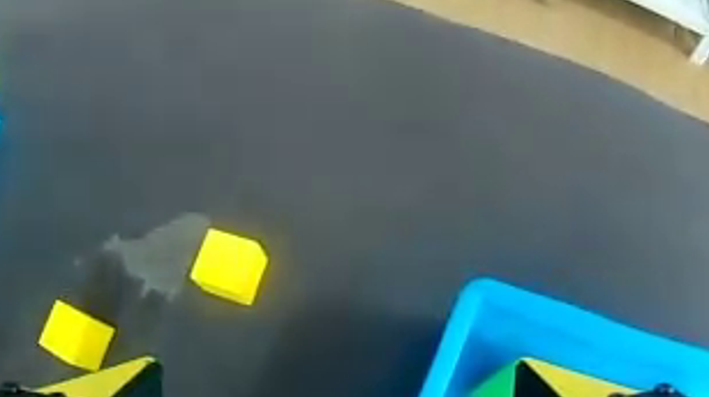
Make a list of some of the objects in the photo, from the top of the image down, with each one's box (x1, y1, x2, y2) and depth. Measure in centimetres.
- yellow cube: [189, 229, 268, 305]; 25.2 cm
- yellow cube: [39, 300, 115, 372]; 23.6 cm

